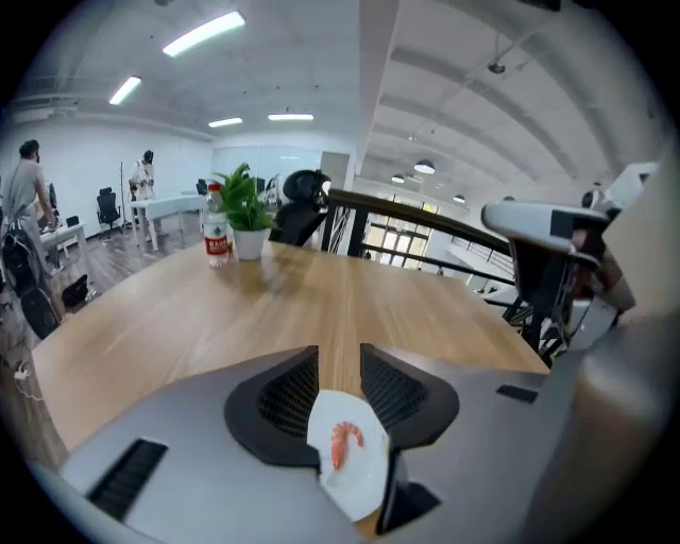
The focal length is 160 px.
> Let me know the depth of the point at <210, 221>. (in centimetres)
about 35.0 cm
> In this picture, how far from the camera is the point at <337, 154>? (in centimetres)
about 436.2 cm
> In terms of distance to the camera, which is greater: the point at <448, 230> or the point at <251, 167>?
the point at <251, 167>
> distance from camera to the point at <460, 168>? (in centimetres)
about 451.2 cm
